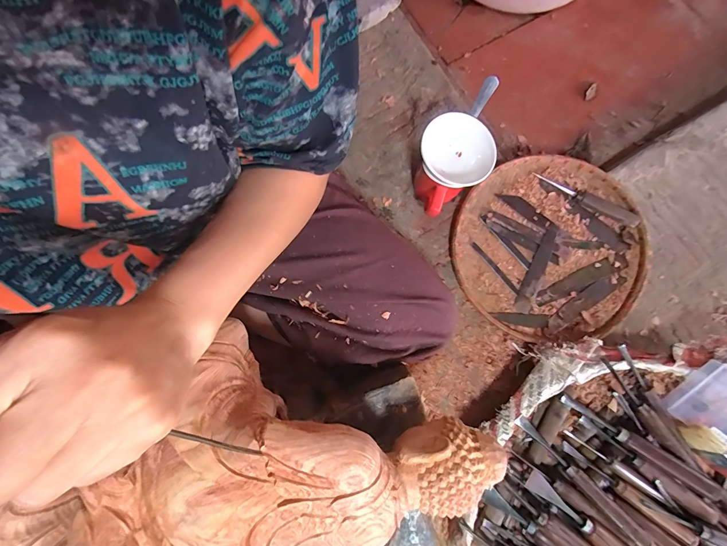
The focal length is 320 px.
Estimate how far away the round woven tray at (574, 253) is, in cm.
51.8
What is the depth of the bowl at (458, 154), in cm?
43.6
